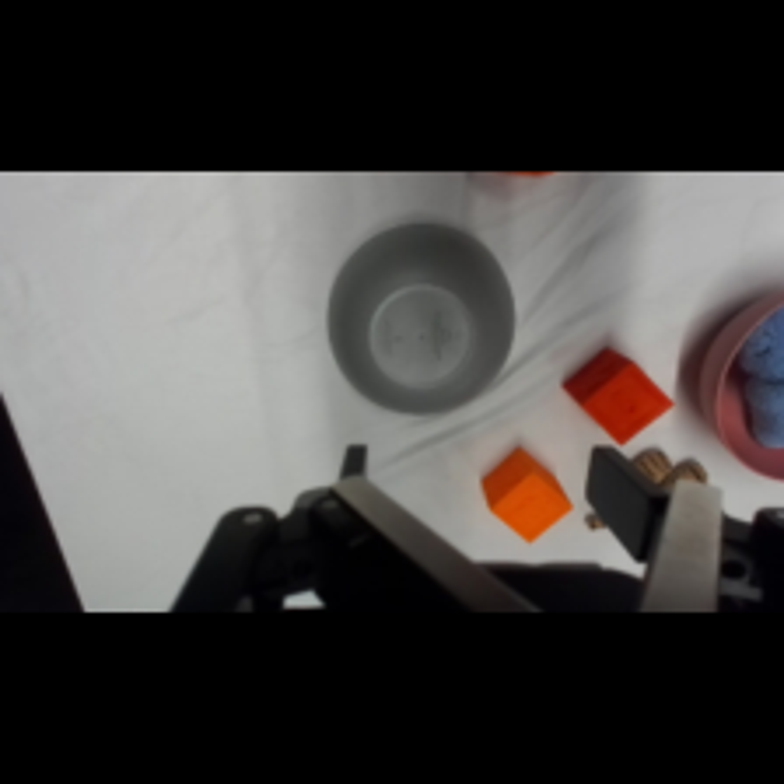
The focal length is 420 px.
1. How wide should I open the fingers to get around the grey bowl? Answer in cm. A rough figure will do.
Roughly 16 cm
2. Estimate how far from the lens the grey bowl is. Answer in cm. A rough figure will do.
Roughly 34 cm
